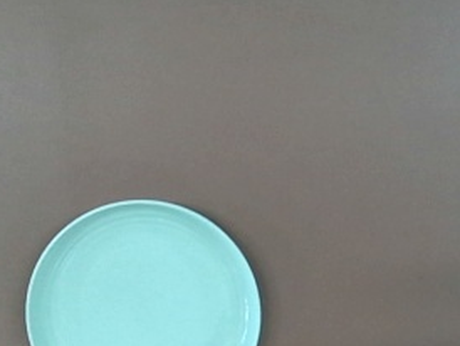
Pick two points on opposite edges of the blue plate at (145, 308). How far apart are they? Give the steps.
Physical size ≈ 19.7 cm
Edge pixels: (26, 314), (259, 314)
Size in the image = 259 − 26 = 233 px
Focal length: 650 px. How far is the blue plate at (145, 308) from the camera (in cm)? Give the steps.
Depth = focal length × physical size ÷ size in the image = 650 × 19.7 ÷ 233 = 55.0 cm
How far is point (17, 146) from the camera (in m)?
0.548
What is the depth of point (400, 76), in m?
0.533
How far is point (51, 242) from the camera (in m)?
0.537
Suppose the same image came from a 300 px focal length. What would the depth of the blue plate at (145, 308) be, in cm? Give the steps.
Depth = focal length × physical size ÷ size in the image = 300 × 19.7 ÷ 233 = 25.4 cm
